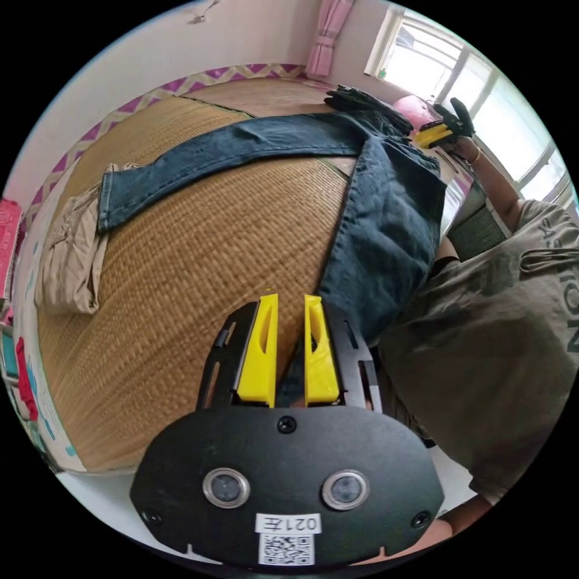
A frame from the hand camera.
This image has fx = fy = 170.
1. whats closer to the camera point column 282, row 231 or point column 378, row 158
Point column 282, row 231
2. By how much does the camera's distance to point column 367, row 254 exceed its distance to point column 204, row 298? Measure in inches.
2.2 inches
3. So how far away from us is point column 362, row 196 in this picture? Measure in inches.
13.3 inches
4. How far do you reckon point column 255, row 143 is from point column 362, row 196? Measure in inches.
13.1 inches
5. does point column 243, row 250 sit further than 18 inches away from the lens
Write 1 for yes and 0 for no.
0
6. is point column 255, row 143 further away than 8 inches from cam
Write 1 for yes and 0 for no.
1
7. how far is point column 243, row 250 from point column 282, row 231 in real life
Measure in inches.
3.0 inches
